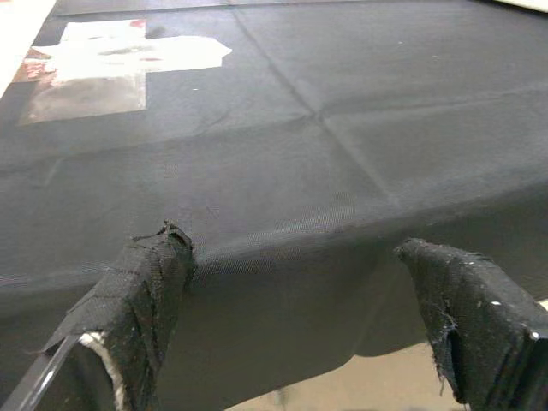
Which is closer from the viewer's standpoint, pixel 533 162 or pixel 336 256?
pixel 336 256

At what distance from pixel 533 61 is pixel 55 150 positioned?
0.314 metres

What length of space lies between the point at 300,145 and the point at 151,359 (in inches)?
4.65

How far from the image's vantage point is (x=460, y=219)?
0.142 metres

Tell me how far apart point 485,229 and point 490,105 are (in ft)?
0.314

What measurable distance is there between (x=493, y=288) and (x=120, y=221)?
0.117 meters

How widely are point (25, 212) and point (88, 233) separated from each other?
0.029 m

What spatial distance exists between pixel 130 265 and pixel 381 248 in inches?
3.60

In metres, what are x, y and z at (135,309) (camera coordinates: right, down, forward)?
(-0.027, 0.020, 0.068)

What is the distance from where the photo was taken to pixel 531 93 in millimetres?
215

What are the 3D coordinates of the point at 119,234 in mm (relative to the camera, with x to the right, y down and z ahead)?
(-55, 10, 124)

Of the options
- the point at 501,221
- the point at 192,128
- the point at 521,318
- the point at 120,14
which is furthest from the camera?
the point at 120,14

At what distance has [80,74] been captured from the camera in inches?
8.63

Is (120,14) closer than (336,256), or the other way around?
(336,256)

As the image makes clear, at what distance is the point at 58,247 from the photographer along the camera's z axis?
0.391 ft

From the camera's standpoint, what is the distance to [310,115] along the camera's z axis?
18.9 cm

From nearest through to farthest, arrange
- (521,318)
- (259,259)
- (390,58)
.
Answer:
(521,318), (259,259), (390,58)

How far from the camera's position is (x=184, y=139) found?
16.8cm

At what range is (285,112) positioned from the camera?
0.190m

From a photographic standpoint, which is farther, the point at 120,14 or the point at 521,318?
the point at 120,14

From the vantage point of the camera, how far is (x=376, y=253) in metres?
0.132

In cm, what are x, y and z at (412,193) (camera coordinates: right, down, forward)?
(5.9, -0.6, 14.7)

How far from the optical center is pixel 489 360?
0.215 ft
